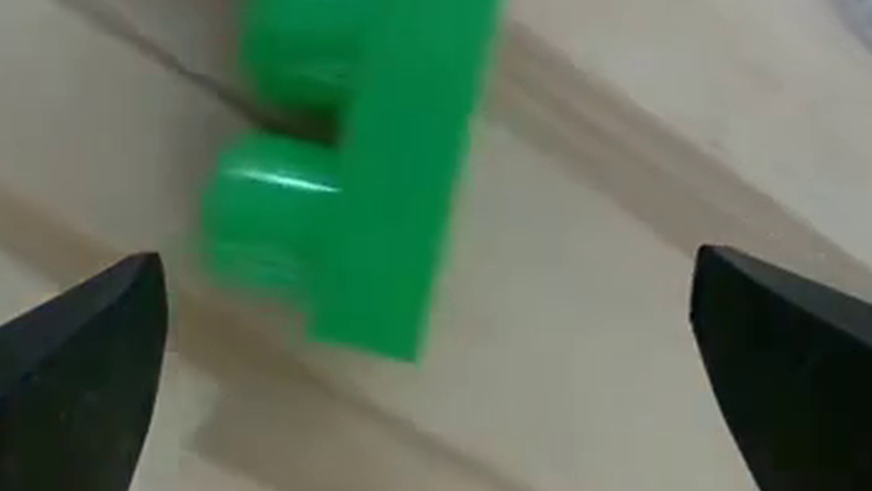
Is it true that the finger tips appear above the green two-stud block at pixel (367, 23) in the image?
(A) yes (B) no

(B)

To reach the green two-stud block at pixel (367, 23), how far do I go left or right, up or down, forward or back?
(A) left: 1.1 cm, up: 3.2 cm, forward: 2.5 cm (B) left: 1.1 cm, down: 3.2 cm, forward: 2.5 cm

(A)

